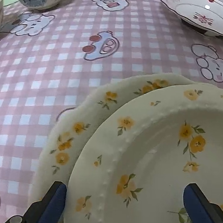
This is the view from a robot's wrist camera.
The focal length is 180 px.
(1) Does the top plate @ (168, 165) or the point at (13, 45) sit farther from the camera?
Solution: point at (13, 45)
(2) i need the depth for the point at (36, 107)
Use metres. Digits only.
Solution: 0.188
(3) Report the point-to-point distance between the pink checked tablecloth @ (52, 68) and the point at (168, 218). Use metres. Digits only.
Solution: 0.206
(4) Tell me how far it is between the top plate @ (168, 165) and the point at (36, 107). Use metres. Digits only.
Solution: 0.148
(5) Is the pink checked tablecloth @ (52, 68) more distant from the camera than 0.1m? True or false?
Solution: True.
